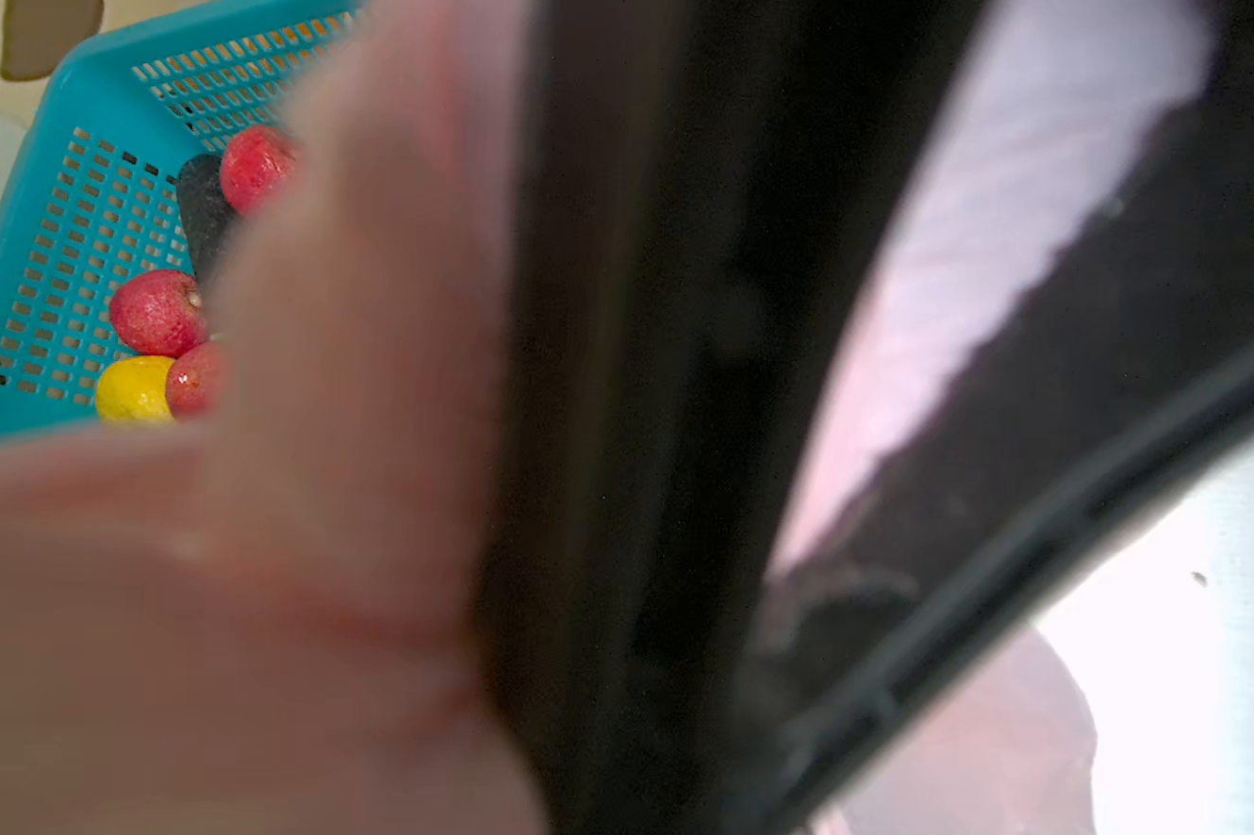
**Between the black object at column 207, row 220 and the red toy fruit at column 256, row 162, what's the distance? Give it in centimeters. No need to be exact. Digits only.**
6

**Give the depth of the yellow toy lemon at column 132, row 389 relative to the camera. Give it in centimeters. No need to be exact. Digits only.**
38

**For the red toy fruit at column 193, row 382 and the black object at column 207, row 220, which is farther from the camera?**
black object

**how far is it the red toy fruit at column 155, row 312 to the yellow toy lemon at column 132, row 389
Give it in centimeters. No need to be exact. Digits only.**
5

